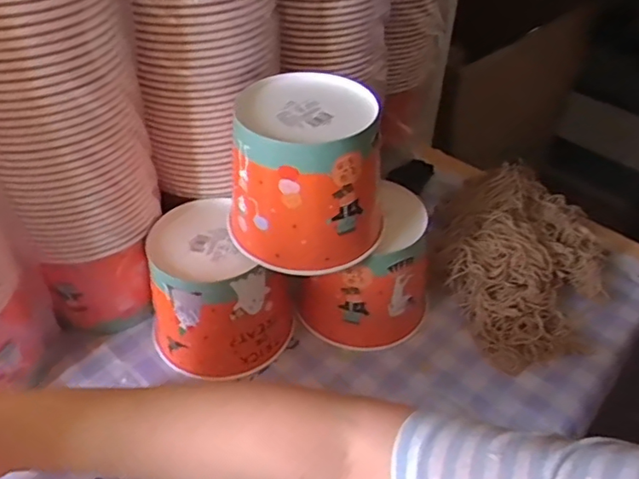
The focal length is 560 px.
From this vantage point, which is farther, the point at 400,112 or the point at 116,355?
the point at 400,112

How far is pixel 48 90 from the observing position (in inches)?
17.03

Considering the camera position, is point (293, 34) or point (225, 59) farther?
point (293, 34)

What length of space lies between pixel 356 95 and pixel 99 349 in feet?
1.314

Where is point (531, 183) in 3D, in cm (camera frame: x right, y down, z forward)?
(31.5, -8.3, 82.9)

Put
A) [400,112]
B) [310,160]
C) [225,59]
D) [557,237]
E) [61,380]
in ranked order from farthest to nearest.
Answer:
[400,112], [557,237], [61,380], [225,59], [310,160]

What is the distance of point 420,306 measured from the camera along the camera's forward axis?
0.642 meters

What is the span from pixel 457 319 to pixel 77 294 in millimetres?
436

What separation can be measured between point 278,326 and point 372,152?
0.228 m

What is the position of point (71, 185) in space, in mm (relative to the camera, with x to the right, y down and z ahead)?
(-222, -48, 498)

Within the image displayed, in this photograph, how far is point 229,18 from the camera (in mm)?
497

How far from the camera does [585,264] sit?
2.387 feet

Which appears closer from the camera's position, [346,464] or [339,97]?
[346,464]

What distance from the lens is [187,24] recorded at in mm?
491

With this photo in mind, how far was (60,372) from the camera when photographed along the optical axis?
62.4 cm

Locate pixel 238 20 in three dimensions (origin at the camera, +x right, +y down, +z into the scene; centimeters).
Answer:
(-7.3, -19.7, 50.1)

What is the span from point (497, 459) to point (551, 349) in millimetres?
385

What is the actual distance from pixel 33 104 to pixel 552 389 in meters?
0.578

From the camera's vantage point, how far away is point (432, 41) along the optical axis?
2.718ft

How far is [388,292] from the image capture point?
1.946 ft

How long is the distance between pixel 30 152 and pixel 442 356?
46.4 centimetres

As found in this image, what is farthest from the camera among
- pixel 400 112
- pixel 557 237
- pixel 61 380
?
pixel 400 112

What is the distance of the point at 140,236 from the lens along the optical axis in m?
0.570
